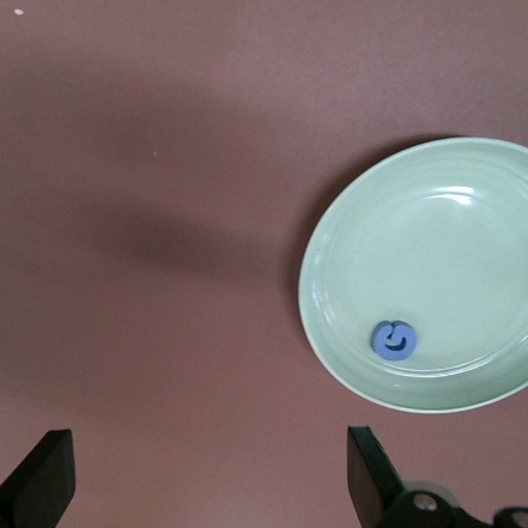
finger alignment to the pale green plate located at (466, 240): right by 0.17 m / up by 0.06 m
gripper advance needed to reach the pale green plate: 0.16 m
